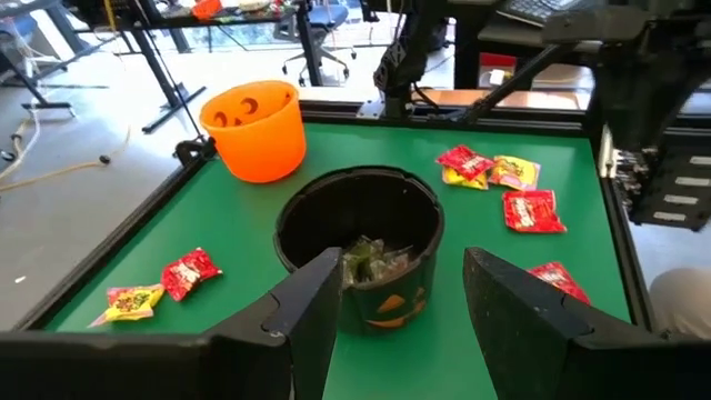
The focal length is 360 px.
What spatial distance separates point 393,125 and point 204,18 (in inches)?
69.20

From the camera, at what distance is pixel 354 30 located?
333.2 cm

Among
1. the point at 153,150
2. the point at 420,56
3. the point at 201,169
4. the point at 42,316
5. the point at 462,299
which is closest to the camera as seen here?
the point at 462,299

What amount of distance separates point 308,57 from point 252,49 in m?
1.610

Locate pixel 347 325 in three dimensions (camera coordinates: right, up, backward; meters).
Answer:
(-0.012, -0.127, -0.374)

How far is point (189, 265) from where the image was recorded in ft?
1.722

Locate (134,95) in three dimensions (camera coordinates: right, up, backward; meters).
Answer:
(-2.055, 0.995, -3.272)

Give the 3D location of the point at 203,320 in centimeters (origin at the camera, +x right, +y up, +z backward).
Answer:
(-19.9, -15.0, -45.9)

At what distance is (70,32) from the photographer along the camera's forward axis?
11.914ft

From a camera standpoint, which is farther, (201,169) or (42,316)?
(201,169)

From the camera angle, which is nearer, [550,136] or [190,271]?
[190,271]

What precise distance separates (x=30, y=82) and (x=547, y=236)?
435.2cm

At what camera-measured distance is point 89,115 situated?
308.6 centimetres

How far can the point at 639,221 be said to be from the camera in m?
0.693

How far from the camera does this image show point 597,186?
54.5cm

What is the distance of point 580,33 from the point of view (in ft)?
0.764

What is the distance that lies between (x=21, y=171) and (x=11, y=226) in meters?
0.675

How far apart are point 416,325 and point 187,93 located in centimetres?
329.2

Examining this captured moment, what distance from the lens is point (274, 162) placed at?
62.0 centimetres

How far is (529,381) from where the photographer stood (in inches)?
2.69

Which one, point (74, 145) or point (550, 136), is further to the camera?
point (74, 145)

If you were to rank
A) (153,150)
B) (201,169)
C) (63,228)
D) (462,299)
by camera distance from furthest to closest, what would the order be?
(153,150)
(63,228)
(201,169)
(462,299)

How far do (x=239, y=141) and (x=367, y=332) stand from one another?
360 millimetres
